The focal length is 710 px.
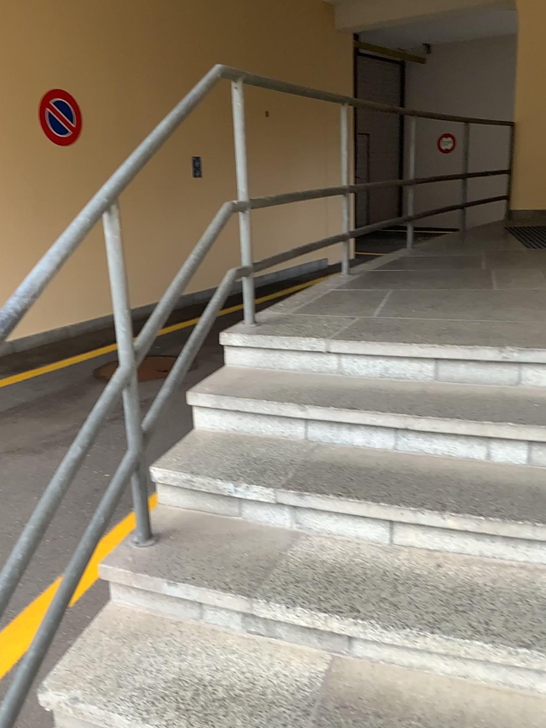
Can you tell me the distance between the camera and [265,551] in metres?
1.97

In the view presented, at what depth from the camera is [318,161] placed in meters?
3.69

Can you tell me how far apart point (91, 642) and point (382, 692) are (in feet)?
2.54

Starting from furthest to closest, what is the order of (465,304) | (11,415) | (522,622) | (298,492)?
(11,415) → (465,304) → (298,492) → (522,622)

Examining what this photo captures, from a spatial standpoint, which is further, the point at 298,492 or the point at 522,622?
the point at 298,492

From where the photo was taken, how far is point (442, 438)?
7.27ft

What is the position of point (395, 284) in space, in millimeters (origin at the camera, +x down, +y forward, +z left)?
(-417, 3741, -644)

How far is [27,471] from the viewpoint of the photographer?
384cm

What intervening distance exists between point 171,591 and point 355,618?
51 cm

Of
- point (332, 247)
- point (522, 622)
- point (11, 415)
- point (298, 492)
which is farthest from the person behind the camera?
point (11, 415)

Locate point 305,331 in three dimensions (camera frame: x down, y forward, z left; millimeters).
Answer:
(-122, 2652, -121)

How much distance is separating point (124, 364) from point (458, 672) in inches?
45.3

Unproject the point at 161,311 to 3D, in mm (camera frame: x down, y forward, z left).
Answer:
(-153, 2067, 324)

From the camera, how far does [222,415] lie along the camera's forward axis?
2.44 m

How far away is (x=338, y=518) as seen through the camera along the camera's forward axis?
80.2 inches

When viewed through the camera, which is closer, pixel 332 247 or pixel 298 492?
pixel 298 492

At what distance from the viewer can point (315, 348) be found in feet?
8.45

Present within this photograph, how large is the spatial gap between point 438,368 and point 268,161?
1278mm

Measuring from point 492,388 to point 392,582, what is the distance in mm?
820

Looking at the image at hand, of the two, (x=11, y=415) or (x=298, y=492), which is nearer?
(x=298, y=492)

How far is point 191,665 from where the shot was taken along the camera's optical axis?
1.75 m

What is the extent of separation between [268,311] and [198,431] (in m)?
0.75

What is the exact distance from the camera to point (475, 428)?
2193 millimetres
